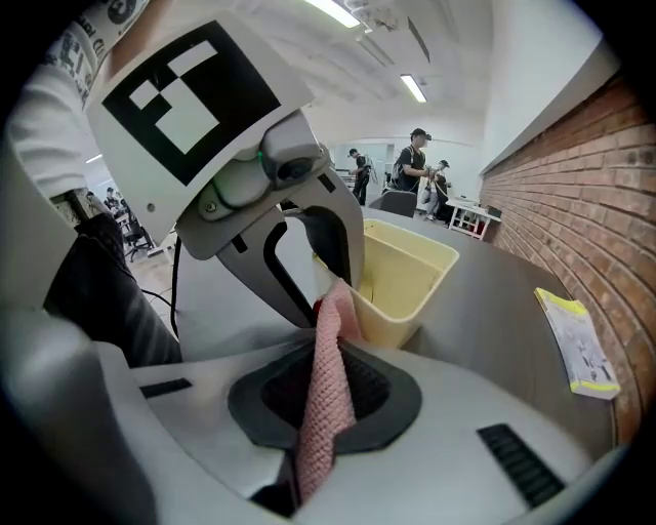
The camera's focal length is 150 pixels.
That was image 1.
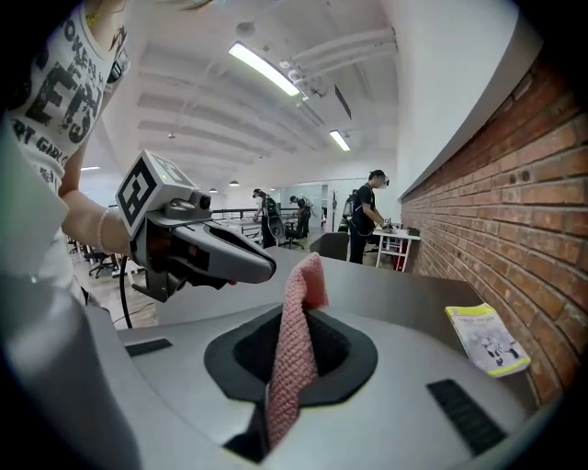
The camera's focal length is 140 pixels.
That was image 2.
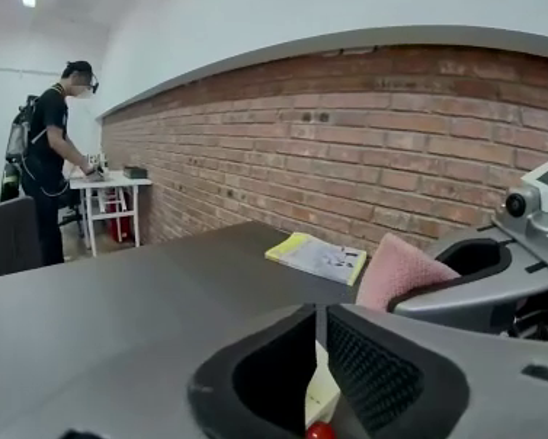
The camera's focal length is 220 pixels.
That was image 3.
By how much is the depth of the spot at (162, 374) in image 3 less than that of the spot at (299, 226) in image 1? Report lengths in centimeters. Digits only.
22.4
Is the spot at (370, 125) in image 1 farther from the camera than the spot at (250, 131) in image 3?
yes
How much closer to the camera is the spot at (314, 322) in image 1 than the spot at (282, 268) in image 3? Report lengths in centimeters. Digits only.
47.2
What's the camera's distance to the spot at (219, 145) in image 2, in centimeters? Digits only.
409.2
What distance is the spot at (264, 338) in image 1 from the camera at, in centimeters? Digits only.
15.8
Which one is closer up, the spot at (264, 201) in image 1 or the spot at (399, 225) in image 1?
spot at (264, 201) in image 1
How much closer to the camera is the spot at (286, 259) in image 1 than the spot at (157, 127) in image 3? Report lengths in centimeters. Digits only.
131.8
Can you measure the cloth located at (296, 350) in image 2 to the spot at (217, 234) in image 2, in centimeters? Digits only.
15.1
